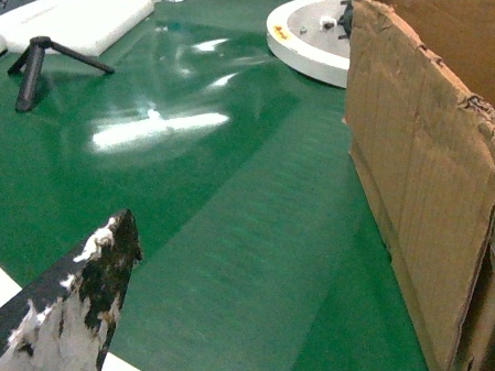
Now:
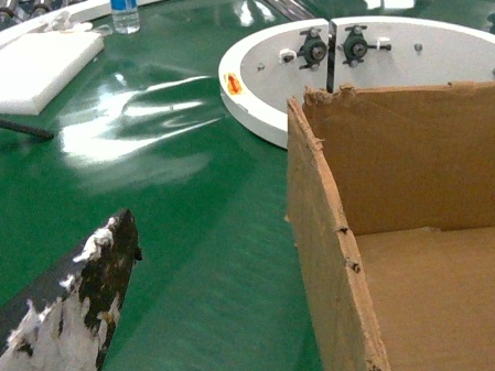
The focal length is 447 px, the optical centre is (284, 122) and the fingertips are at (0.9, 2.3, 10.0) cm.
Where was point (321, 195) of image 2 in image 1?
[397, 39]
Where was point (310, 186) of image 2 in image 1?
[379, 53]
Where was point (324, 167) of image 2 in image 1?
[400, 21]
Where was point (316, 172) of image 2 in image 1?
[391, 27]
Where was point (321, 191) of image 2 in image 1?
[398, 35]
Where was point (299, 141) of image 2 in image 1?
[367, 21]
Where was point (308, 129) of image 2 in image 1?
[377, 4]
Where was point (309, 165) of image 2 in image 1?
[379, 33]
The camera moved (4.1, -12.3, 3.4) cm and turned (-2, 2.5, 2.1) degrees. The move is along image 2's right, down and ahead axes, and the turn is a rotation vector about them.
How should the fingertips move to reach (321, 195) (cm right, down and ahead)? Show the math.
Match in image 1: (397, 39)
Lens distortion: small
Without the rotation = (397, 39) rotated by (2, -2.5, -2.1) degrees = (374, 20)
Parallax in y = 20 - 195 = -175 px
Pixels from centre = 20 - 122 = -102 px
Depth = (focal length * move down - pixels from centre * move ahead) / parallax = (447 * (-12.3) - (-102) * 3.4) / (-175) = (-5498.1 - (-346.8)) / (-175) = -5151.3 / (-175) = 29.4 cm
Right of the camera = (x - centre x) * depth / focal length = (321 - 284) * 29.4 / 447 = 2.4 cm
Down from the camera = (y - centre y) * depth / focal length = (195 - 122) * 29.4 / 447 = 4.8 cm
From the fingertips = (right, down, depth) - fingertips = (2.4, 4.8, 29.4) - (0.9, 2.3, 10.0) = (1.5, 2.5, 19.4) cm
Between the fingers? no
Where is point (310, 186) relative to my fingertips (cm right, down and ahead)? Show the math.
Match in image 1: (379, 53)
Lens distortion: small
Without the rotation = (379, 53) rotated by (2, -2.5, -2.1) degrees = (356, 34)
Parallax in y = 34 - 186 = -152 px
Pixels from centre = 34 - 122 = -88 px
Depth = (focal length * move down - pixels from centre * move ahead) / parallax = (447 * (-12.3) - (-88) * 3.4) / (-152) = (-5498.1 - (-299.2)) / (-152) = -5198.9 / (-152) = 34.2 cm
Right of the camera = (x - centre x) * depth / focal length = (310 - 284) * 34.2 / 447 = 2.0 cm
Down from the camera = (y - centre y) * depth / focal length = (186 - 122) * 34.2 / 447 = 4.9 cm
From the fingertips = (right, down, depth) - fingertips = (2.0, 4.9, 34.2) - (0.9, 2.3, 10.0) = (1.1, 2.6, 24.2) cm
Between the fingers? no
